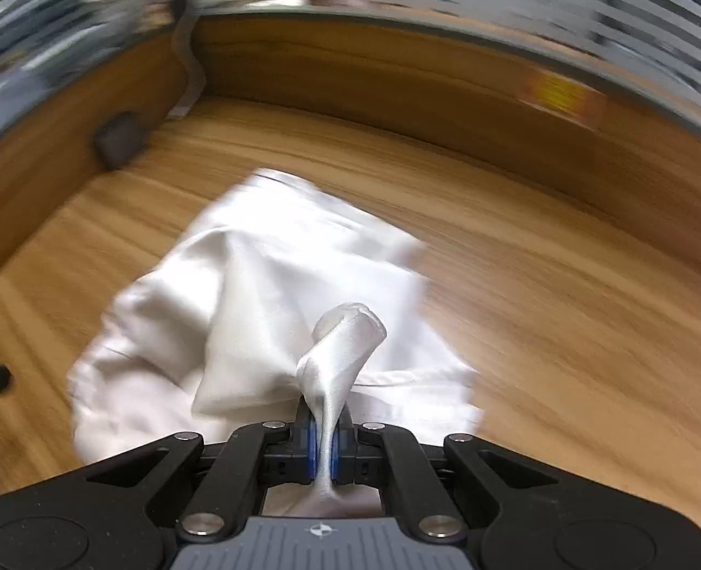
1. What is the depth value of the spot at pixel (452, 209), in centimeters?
About 33.3 centimeters from the camera.
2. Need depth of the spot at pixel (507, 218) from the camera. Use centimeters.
Close to 32.5 centimeters.
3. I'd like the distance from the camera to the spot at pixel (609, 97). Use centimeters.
The camera is 27.6 centimeters from the spot at pixel (609, 97).
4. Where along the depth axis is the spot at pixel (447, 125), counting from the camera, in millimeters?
Estimated at 389 millimeters.
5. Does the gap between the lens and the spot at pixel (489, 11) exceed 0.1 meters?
yes
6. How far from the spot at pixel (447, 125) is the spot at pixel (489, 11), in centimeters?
It comes to 13.2 centimeters.
